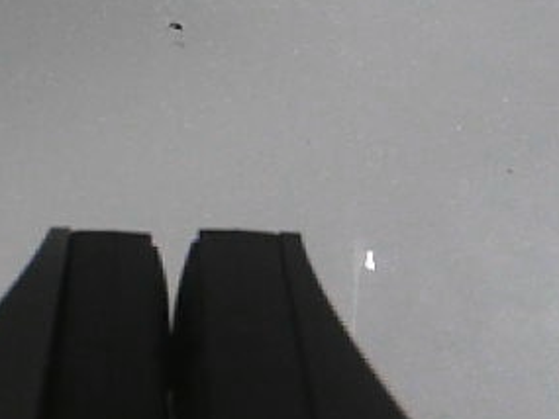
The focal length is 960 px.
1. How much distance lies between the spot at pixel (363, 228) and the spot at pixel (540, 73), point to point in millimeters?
~52 mm
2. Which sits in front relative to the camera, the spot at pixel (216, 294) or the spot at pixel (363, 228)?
Looks like the spot at pixel (216, 294).
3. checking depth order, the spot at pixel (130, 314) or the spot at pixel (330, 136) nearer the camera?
Looks like the spot at pixel (130, 314).
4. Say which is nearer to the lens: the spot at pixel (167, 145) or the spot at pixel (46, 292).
The nearer one is the spot at pixel (46, 292).
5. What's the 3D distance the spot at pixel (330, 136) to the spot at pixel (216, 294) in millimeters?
About 126 mm apart.
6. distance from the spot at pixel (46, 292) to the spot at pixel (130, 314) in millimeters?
9 mm or so.
